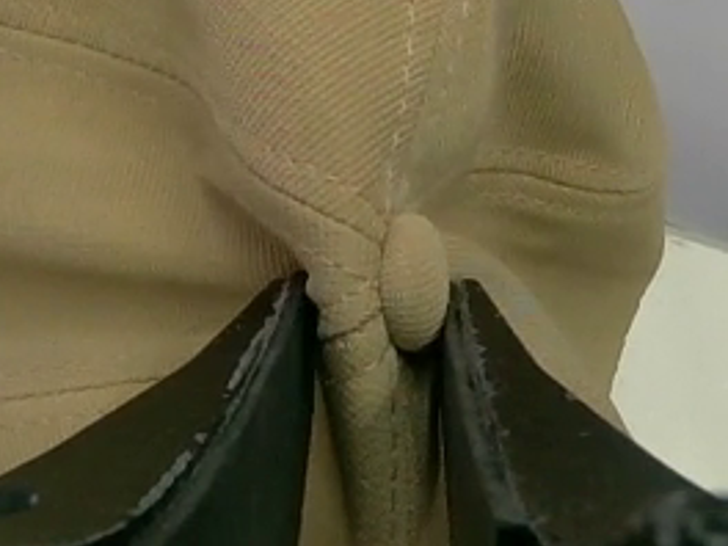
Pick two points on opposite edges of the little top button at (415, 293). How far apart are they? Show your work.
True span ≈ 1.7 cm
Edges: (415, 216), (415, 348)
Span in the image = 348 − 216 = 132 px
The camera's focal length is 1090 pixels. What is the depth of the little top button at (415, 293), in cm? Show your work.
Distance from the camera = focal length × true span ÷ span in the image = 1090 × 1.7 ÷ 132 = 14.0 cm
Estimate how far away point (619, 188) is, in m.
0.18
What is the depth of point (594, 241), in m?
0.18
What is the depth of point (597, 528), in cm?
6.8
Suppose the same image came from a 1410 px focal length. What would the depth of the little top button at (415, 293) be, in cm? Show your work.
Distance from the camera = focal length × true span ÷ span in the image = 1410 × 1.7 ÷ 132 = 18.2 cm
